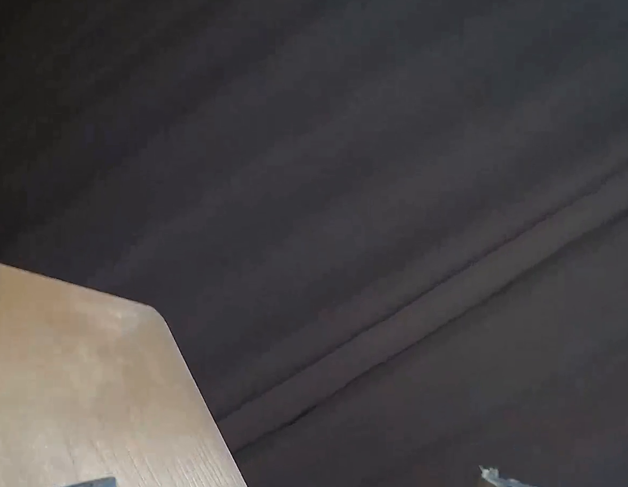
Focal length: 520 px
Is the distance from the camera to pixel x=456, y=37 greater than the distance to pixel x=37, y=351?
Yes.
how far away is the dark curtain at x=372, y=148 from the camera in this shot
Approximately 1.106 m.
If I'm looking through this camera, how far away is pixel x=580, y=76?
Approximately 1.040 m.
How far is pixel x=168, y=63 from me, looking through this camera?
Approximately 1.307 m.
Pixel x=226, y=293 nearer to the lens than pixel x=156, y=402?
No.
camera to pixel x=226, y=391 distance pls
Approximately 1.034 m.
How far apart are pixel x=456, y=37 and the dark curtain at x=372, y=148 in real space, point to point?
Approximately 0.297 m.
